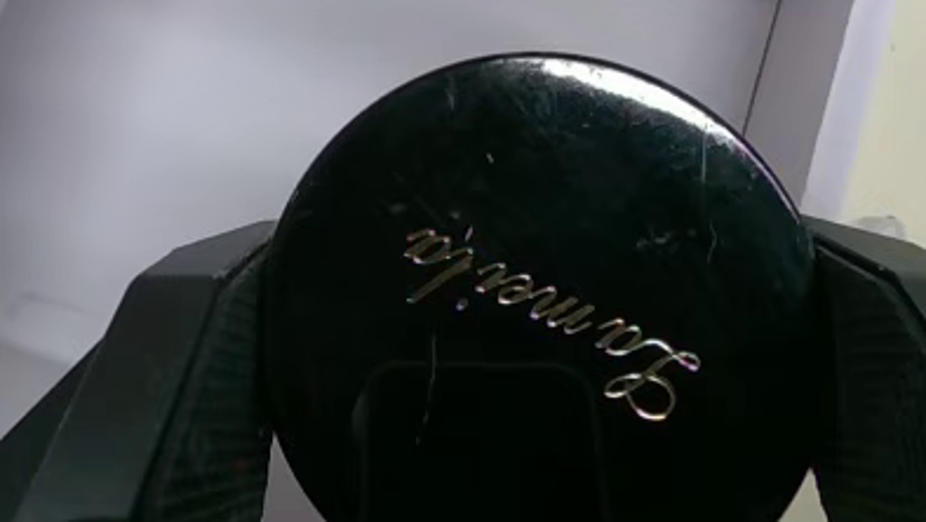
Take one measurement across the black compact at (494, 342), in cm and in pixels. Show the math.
Physical size ≈ 4.7 cm
Endpoints: (264, 342), (821, 342)
Size in the image = 821 - 264 = 557 px
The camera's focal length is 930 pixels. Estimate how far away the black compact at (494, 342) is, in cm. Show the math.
Depth = focal length × physical size / size in the image = 930 × 4.7 / 557 = 7.8 cm
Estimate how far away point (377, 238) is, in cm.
7.8
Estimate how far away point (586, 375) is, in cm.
7.5
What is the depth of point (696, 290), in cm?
7.7
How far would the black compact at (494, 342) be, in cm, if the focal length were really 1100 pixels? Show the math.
Depth = focal length × physical size / size in the image = 1100 × 4.7 / 557 = 9.3 cm
